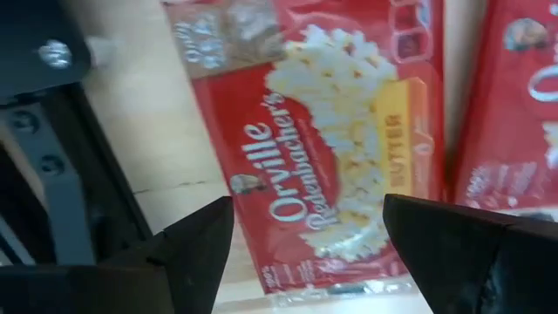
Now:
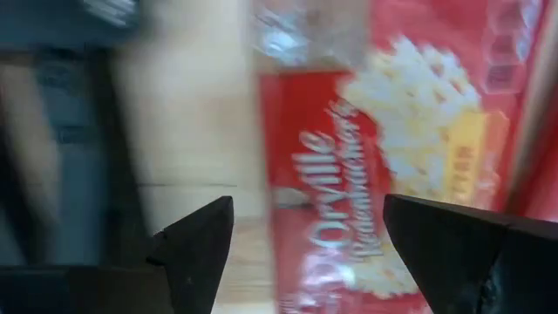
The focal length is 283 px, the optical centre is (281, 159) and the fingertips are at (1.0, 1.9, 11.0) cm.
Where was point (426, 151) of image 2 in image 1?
[357, 124]
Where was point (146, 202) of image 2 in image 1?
[134, 207]
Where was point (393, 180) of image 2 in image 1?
[333, 155]
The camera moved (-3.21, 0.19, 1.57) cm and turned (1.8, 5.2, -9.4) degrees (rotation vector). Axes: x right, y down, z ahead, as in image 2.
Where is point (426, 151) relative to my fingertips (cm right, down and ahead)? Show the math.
Same point in image 1: (357, 124)
Lens distortion: small
Without the rotation = (357, 124) rotated by (-1.8, -5.2, 9.4) degrees = (334, 144)
Parallax in x = 334 - 426 = -92 px
Pixels from centre = 334 - 281 = 53 px
Depth = (focal length × move right - pixels from centre × move ahead) / parallax = (283 × (-3.21) - 53 × 1.57) / (-92) = (-908.43 - 83.21) / (-92) = -991.64 / (-92) = 10.8 cm
Right of the camera = (x - centre x) × depth / focal length = (426 - 281) × 10.8 / 283 = 5.5 cm
Down from the camera = (y - centre y) × depth / focal length = (151 - 159) × 10.8 / 283 = -0.3 cm
Offset = (right, down, depth) - fingertips = (5.5, -0.3, 10.8) - (1.0, 1.9, 11.0) = (4.5, -2.2, -0.2) cm
Is that point where the fingertips would close? no
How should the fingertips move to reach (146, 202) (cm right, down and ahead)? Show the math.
Same point in image 1: (134, 207)
Lens distortion: small
Without the rotation = (134, 207) rotated by (-1.8, -5.2, 9.4) degrees = (92, 191)
Parallax in x = 92 - 146 = -54 px
Pixels from centre = 92 - 281 = -189 px
Depth = (focal length × move right - pixels from centre × move ahead) / parallax = (283 × (-3.21) - (-189) × 1.57) / (-54) = (-908.43 - (-296.73)) / (-54) = -611.7 / (-54) = 11.3 cm
Right of the camera = (x - centre x) × depth / focal length = (146 - 281) × 11.3 / 283 = -5.4 cm
Down from the camera = (y - centre y) × depth / focal length = (202 - 159) × 11.3 / 283 = 1.7 cm
Offset = (right, down, depth) - fingertips = (-5.4, 1.7, 11.3) - (1.0, 1.9, 11.0) = (-6.4, -0.2, 0.3) cm
Is that point where the fingertips would close? no
